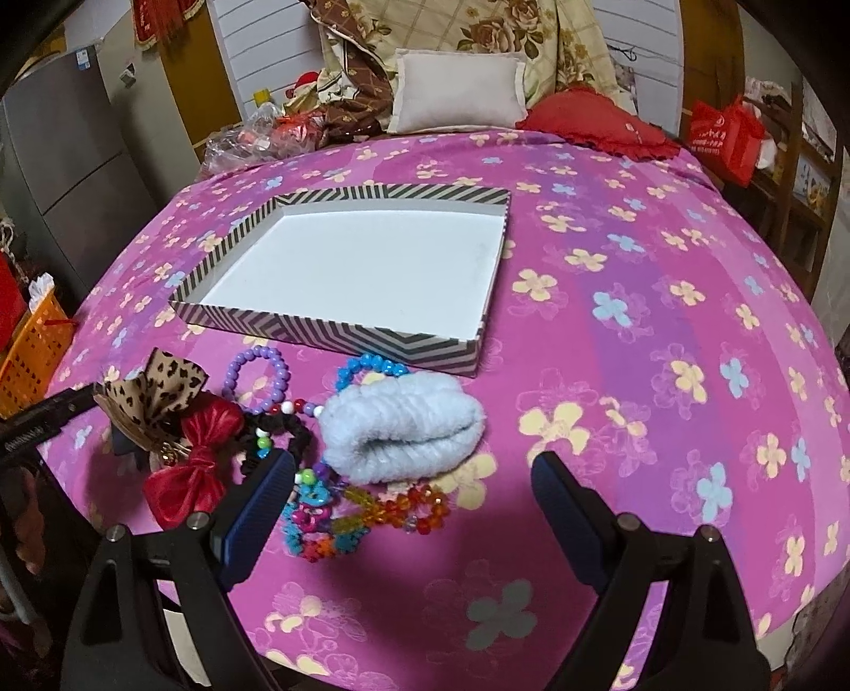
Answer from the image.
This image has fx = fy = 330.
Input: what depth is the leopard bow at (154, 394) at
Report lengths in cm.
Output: 16.7 cm.
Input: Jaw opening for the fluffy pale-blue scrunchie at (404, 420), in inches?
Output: 2.2 in.
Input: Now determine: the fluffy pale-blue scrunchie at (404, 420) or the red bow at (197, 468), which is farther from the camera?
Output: The red bow.
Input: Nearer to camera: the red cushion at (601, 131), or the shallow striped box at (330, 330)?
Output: The shallow striped box.
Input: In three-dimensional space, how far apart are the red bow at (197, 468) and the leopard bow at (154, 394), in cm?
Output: 5.8 cm.
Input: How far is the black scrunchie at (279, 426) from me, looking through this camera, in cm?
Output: 19.9 cm.
